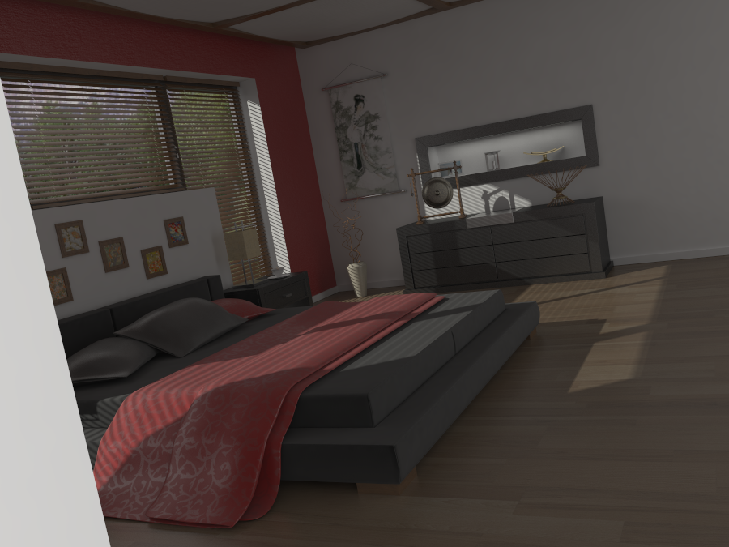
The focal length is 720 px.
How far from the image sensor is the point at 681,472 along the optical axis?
2.22 meters

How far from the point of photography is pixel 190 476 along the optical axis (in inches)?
103

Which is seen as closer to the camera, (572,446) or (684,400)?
(572,446)

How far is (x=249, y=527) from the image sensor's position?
2365 mm

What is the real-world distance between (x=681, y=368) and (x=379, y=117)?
426 centimetres

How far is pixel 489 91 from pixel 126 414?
177 inches

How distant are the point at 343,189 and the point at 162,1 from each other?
9.66 feet

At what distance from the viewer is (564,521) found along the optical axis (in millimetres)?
2050

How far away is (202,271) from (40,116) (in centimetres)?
151

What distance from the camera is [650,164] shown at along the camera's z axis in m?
5.86

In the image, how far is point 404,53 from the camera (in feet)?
21.6

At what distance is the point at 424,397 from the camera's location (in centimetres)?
280

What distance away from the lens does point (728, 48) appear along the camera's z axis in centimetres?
547

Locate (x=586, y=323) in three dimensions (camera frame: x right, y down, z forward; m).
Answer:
(1.34, 0.30, 4.29)

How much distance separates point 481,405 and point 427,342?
0.37 meters

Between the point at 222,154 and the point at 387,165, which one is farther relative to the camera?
the point at 387,165

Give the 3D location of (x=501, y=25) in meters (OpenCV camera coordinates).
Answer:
(1.18, -2.12, 6.17)

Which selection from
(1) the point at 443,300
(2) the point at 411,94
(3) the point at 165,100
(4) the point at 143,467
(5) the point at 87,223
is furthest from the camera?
(2) the point at 411,94

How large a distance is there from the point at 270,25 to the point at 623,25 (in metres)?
2.81

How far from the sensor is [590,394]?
306cm

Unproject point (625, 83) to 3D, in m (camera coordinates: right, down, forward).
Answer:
(2.12, -1.54, 5.83)

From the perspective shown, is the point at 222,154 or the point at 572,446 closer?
the point at 572,446

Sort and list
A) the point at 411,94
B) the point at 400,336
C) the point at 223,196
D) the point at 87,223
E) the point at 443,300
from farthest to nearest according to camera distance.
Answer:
the point at 411,94 > the point at 223,196 > the point at 87,223 > the point at 443,300 > the point at 400,336
